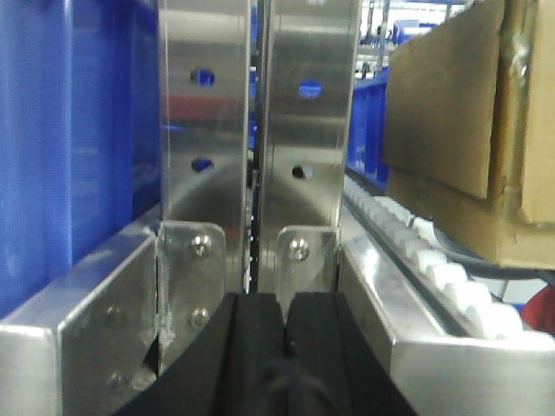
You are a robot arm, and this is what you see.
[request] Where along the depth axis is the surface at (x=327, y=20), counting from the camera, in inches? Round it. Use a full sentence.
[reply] The surface at (x=327, y=20) lies at roughly 9 in from the camera.
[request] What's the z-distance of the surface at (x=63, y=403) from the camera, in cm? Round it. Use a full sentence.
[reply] In camera coordinates, the surface at (x=63, y=403) has a depth of 13 cm.
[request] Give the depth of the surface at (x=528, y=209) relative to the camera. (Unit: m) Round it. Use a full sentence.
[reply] From the lens, the surface at (x=528, y=209) is about 0.32 m away.
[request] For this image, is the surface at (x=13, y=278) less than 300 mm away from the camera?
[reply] Yep.
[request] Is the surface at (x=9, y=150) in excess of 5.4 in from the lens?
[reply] Yep.
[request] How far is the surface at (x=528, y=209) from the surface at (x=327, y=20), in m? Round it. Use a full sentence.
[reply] The estimated distance from the surface at (x=327, y=20) to the surface at (x=528, y=209) is 0.19 m.
